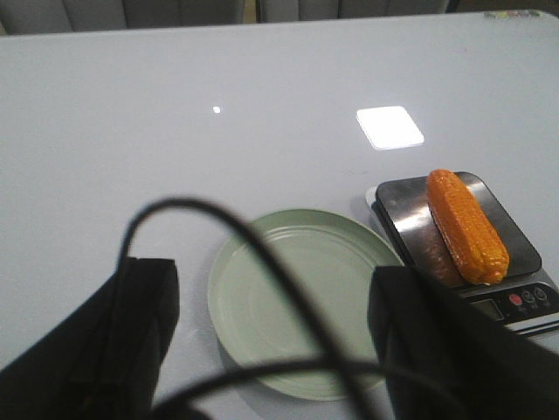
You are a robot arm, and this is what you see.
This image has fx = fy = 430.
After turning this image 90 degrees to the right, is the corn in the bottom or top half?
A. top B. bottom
B. bottom
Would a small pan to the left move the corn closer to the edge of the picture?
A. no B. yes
B. yes
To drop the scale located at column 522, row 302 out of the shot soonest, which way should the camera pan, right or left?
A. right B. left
B. left
